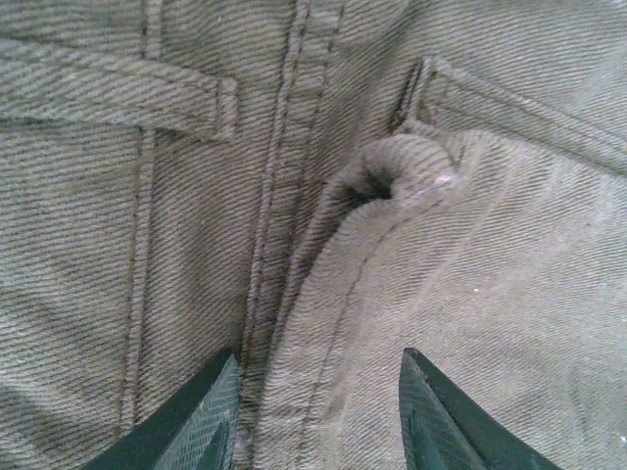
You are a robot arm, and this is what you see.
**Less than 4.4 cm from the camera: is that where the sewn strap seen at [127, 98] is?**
Nope.

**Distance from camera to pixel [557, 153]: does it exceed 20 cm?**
Nope.

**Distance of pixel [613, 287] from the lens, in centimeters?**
The camera is 14 cm from pixel [613, 287].

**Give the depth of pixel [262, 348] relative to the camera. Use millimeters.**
About 99 mm.

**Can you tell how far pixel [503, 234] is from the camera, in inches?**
It's about 4 in away.

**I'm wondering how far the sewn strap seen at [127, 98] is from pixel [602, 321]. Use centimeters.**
Roughly 18 cm in a straight line.

